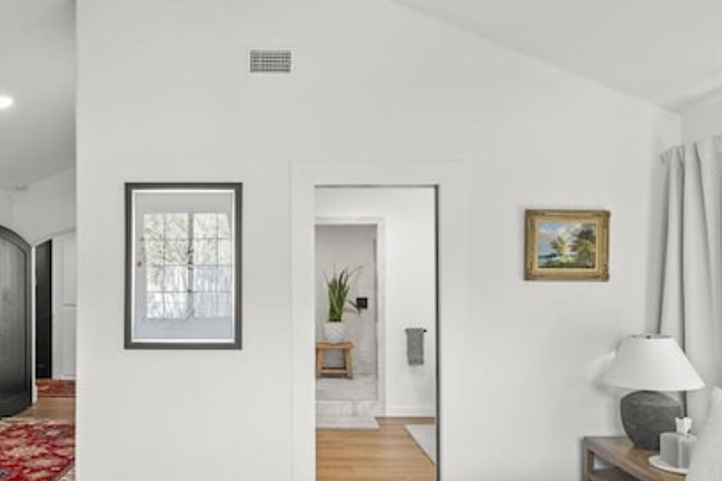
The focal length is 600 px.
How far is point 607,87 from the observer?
3743 mm

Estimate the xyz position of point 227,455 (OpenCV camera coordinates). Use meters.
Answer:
(-0.76, 1.23, 3.32)

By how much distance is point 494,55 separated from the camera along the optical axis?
366 cm

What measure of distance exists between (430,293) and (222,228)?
3028 millimetres

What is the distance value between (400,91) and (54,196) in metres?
4.33

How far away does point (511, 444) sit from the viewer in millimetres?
3599

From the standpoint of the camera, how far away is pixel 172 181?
3341mm

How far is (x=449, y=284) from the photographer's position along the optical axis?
141 inches

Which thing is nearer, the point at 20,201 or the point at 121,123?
the point at 121,123

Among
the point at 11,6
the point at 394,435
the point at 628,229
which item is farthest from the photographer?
the point at 394,435

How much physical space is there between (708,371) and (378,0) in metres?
2.69

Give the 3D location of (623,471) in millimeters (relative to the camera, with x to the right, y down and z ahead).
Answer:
(1367, 1222, 3327)

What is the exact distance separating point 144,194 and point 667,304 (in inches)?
119

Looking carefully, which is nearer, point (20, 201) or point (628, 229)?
point (628, 229)

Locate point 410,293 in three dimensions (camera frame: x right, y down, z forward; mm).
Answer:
(464, 525, 5941)

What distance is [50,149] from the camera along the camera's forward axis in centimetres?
524

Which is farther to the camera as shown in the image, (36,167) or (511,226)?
(36,167)

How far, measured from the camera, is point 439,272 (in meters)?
3.58

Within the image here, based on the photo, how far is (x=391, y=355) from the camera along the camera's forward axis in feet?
19.4

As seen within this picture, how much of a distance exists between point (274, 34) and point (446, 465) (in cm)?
270

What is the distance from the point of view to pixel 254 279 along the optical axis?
340 centimetres

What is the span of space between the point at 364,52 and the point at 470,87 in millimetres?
658

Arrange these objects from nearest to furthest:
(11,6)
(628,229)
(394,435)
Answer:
(11,6) → (628,229) → (394,435)
